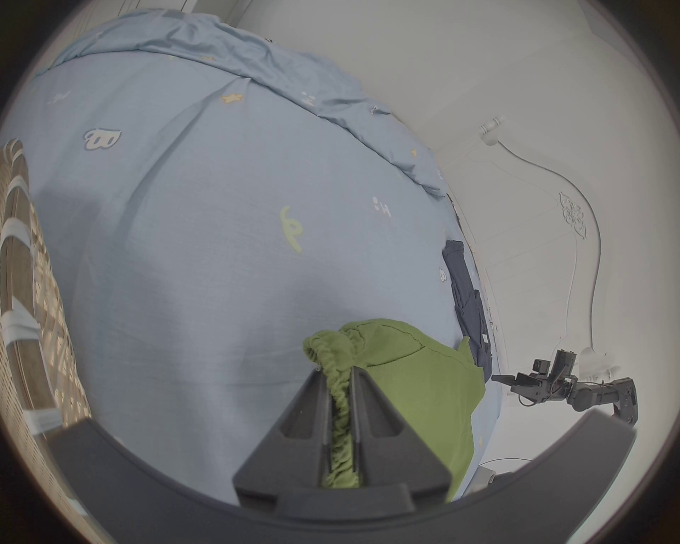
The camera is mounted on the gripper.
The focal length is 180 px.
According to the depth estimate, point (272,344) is 128mm from the camera.
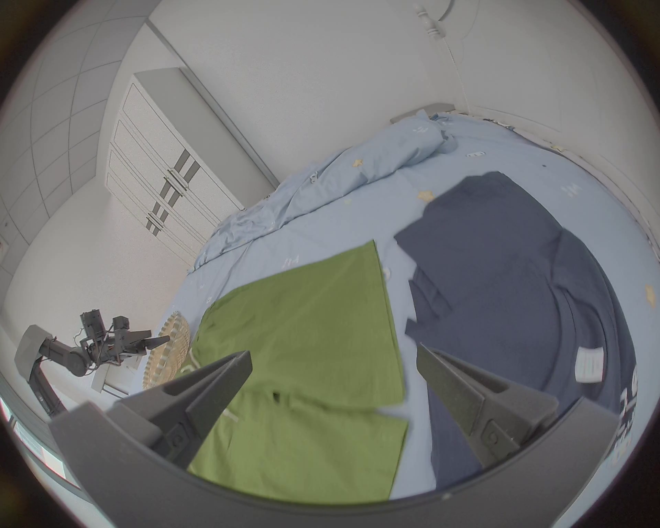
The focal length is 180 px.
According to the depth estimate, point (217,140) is 1109mm from the camera.
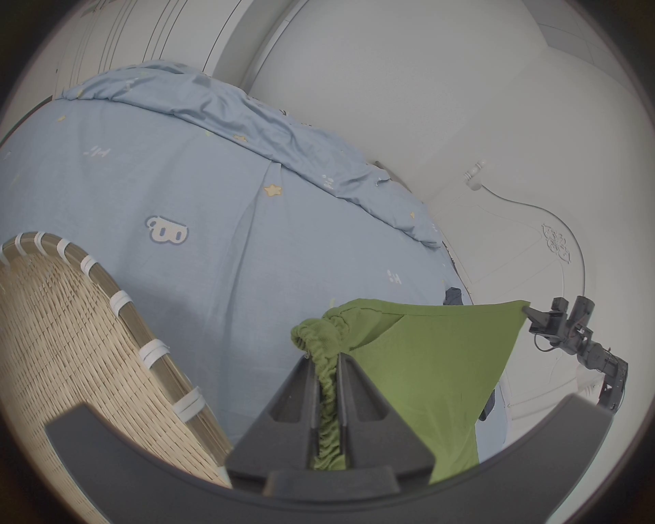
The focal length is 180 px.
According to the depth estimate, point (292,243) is 253mm from the camera.
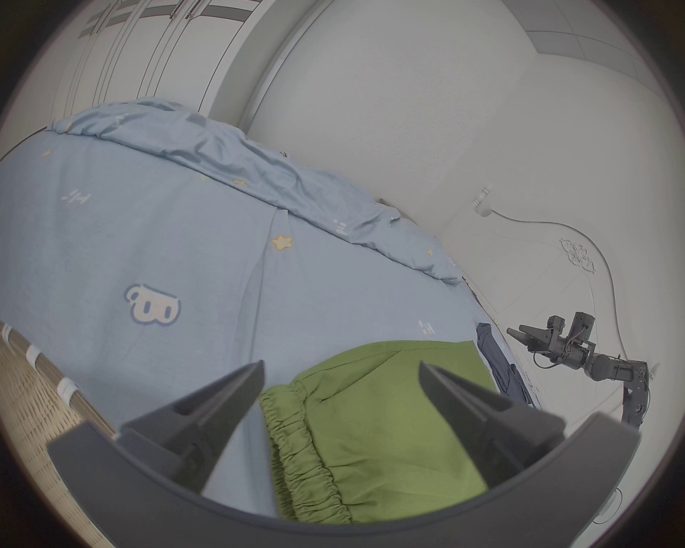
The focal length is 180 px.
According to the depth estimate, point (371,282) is 339mm from the camera.
